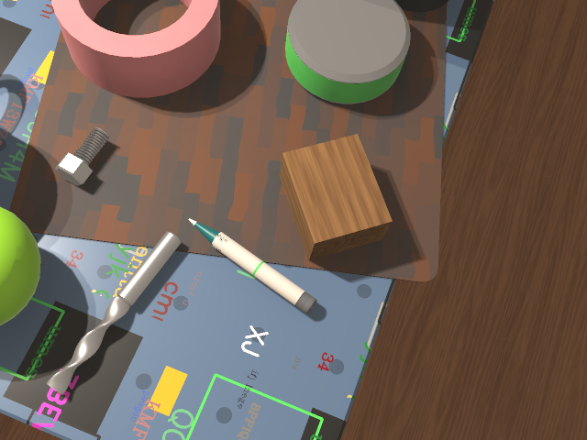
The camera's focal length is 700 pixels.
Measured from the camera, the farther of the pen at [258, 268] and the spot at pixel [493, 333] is the spot at pixel [493, 333].
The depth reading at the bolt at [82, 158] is 445 mm.
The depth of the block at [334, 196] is 428 mm.
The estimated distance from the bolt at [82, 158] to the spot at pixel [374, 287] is 205 mm.
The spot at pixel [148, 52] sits 439 mm from the camera.
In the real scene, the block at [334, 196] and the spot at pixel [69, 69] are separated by 211 mm, point to point.
